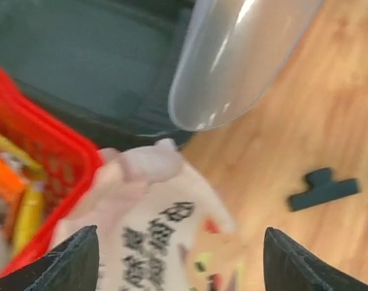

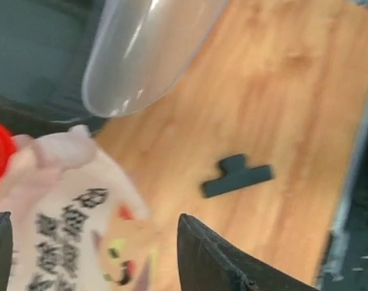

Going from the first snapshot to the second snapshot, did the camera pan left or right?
Right.
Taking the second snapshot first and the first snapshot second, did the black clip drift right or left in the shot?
Right.
